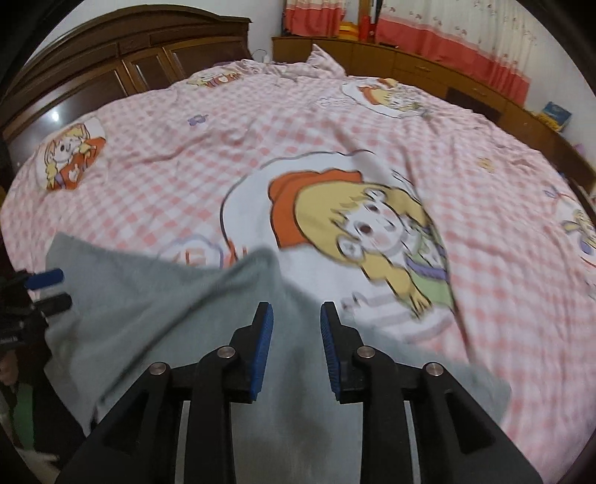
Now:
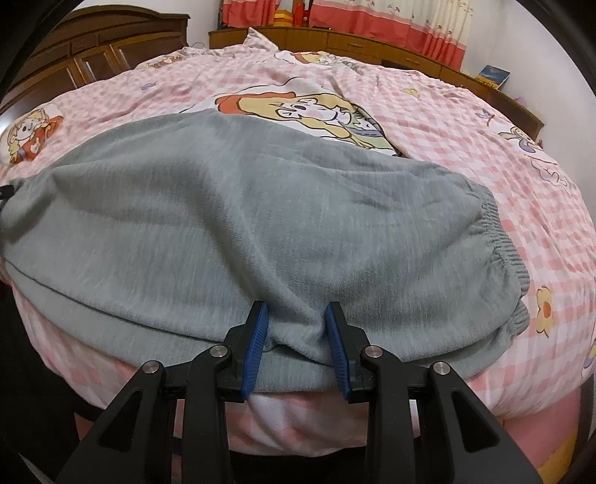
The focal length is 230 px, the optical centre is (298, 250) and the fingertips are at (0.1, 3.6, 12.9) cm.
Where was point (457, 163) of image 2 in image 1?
[510, 316]
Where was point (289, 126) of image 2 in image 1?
[350, 283]
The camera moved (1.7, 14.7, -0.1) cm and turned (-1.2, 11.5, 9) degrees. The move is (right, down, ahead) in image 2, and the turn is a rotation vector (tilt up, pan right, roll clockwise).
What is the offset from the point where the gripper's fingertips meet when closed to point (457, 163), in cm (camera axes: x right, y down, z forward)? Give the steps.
Match in image 1: (510, 316)
Lens distortion: too large to triangulate
Depth by eye ≈ 22.7 cm
Right of the camera ≈ 20.3 cm
Down from the camera ≈ -11.1 cm
Offset = (right, down, depth) - fingertips = (20.3, -11.1, 22.7) - (0.1, 3.6, 12.9) = (20.2, -14.7, 9.8) cm
If I closed now, would that point be between the fingertips? no
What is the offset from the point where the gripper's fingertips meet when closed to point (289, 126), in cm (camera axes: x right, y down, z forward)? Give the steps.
Match in image 1: (350, 283)
Lens distortion: too large to triangulate
Depth by eye ≈ 21.6 cm
Right of the camera ≈ -1.0 cm
Down from the camera ≈ -13.0 cm
Offset = (right, down, depth) - fingertips = (-1.0, -13.0, 21.6) - (0.1, 3.6, 12.9) = (-1.1, -16.6, 8.7) cm
If I closed now, would that point be between the fingertips? no
